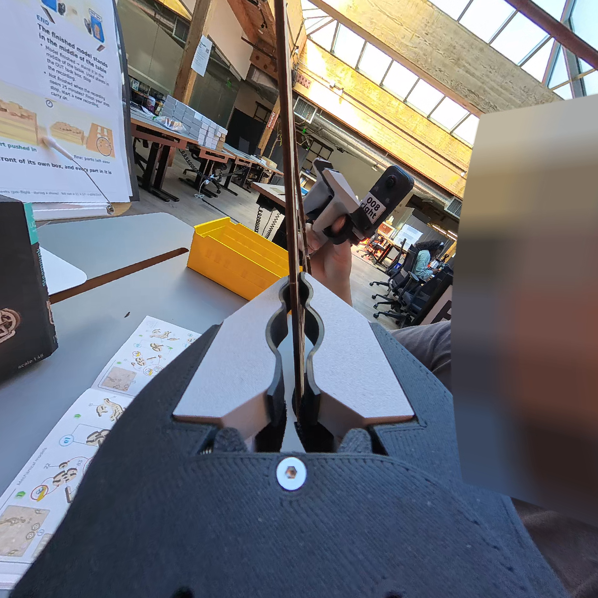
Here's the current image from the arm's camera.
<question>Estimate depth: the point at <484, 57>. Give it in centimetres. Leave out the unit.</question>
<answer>328</answer>
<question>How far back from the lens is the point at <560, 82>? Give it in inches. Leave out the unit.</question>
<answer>177</answer>
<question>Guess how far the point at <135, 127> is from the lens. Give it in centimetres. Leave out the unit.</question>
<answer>196</answer>
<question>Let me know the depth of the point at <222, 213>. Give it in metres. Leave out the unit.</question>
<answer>3.76</answer>
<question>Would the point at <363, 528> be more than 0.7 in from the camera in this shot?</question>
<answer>Yes</answer>
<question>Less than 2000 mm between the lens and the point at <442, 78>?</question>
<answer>No</answer>
